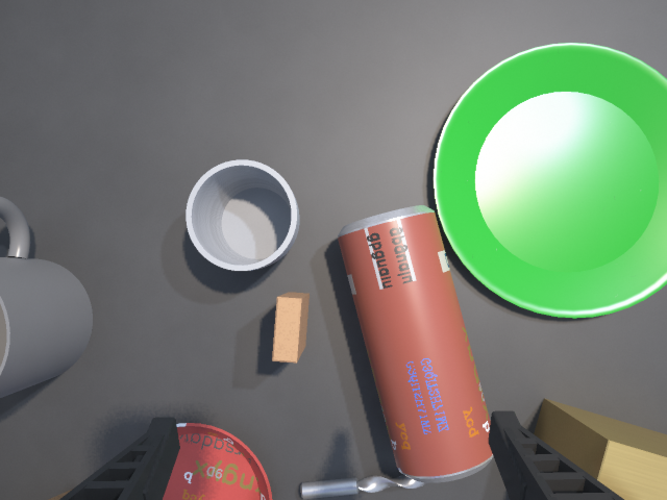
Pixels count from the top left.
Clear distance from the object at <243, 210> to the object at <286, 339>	1.6 cm
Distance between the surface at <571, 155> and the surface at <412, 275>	13.0 cm
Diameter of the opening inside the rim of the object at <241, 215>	5.0 cm
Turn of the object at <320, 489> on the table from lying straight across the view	6°
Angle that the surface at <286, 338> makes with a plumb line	90°
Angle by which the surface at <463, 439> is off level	17°
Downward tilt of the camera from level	88°
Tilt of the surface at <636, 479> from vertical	90°
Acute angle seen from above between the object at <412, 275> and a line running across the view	76°
